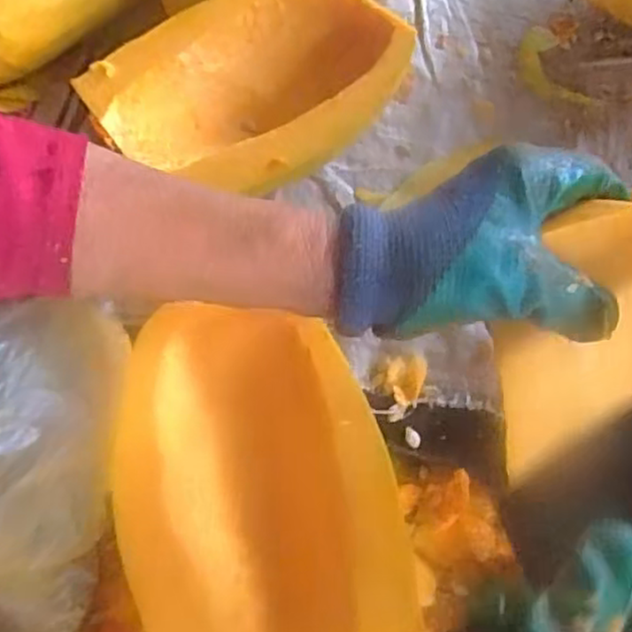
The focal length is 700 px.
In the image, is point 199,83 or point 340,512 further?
point 199,83

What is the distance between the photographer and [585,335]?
0.296m

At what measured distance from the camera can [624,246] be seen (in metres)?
0.291

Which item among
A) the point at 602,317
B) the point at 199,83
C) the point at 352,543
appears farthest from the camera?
the point at 199,83

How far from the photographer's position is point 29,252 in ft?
0.937

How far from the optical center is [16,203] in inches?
10.98

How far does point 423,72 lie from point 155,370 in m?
0.339

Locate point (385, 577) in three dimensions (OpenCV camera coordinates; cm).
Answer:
(3.5, 12.7, 33.7)

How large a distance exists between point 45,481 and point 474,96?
41.2 cm

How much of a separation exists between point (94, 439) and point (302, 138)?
0.729 feet

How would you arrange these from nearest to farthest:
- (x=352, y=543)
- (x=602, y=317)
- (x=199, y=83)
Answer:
(x=602, y=317)
(x=352, y=543)
(x=199, y=83)

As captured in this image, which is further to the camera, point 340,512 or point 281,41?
point 281,41

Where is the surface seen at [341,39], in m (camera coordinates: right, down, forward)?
(0.020, -0.196, 0.503)

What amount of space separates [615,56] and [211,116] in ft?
1.115

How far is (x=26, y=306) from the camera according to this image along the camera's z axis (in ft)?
1.040

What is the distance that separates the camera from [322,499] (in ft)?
1.219

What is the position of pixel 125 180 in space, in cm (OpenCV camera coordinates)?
(-7.3, -5.3, 28.8)

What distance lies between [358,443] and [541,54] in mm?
374

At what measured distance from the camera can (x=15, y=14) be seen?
1.624 ft

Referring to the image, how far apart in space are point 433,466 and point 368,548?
0.085 m

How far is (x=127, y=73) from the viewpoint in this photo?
1.535 feet

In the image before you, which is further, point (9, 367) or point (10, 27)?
point (10, 27)

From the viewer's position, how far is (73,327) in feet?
1.092
